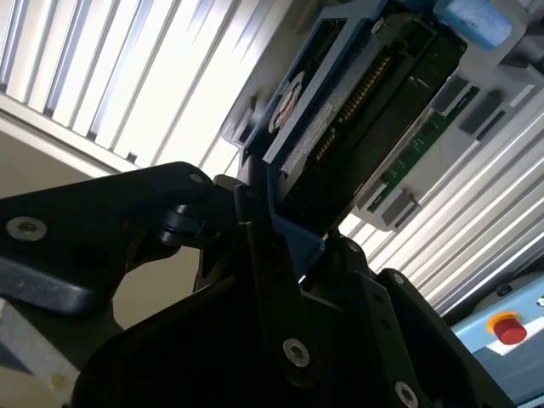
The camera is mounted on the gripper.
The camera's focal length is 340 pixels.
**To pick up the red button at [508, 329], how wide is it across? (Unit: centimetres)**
Probably around 2.8 cm.

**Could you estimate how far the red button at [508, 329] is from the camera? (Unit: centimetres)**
36.3 cm.

